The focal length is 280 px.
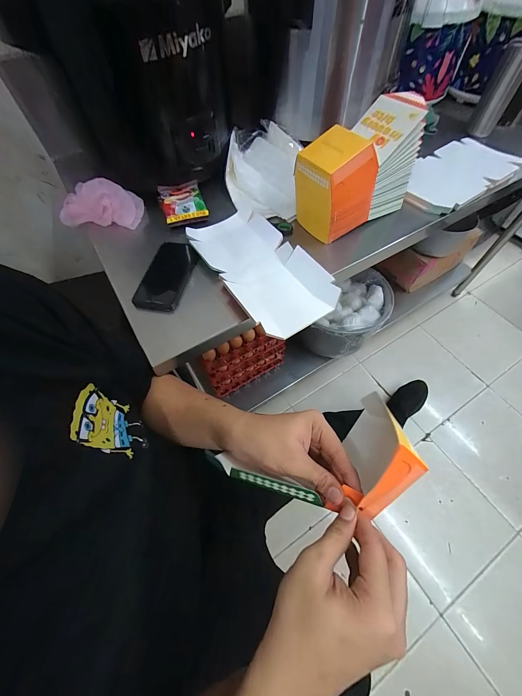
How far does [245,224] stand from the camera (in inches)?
23.76

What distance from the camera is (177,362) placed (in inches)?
18.40

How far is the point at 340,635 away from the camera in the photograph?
0.638 ft

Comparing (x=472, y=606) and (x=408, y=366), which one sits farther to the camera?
(x=408, y=366)

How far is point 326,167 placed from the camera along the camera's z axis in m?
0.462

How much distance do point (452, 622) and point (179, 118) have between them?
60.36 inches

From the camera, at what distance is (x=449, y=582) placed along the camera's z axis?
2.894 ft

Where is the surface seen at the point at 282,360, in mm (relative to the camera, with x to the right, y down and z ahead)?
(83, 50, 1070)

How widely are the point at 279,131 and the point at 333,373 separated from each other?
92.9 centimetres

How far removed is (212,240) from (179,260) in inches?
3.21

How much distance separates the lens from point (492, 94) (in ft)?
2.353

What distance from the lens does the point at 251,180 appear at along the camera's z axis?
66.6cm

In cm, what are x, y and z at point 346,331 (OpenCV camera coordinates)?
(28.2, -5.3, 91.1)

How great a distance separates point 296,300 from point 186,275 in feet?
0.725

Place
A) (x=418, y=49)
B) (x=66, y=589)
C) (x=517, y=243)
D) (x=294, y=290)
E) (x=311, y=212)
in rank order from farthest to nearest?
(x=517, y=243), (x=418, y=49), (x=311, y=212), (x=294, y=290), (x=66, y=589)

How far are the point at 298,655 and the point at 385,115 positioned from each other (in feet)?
2.389

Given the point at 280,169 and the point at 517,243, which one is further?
the point at 517,243

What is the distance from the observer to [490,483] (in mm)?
1031

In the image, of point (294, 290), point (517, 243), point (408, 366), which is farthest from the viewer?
point (517, 243)

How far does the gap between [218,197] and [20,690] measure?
2.556ft

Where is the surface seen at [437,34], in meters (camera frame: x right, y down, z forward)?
(0.458, -0.813, 0.718)

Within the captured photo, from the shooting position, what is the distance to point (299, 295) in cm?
49.6

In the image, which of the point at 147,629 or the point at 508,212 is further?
the point at 508,212
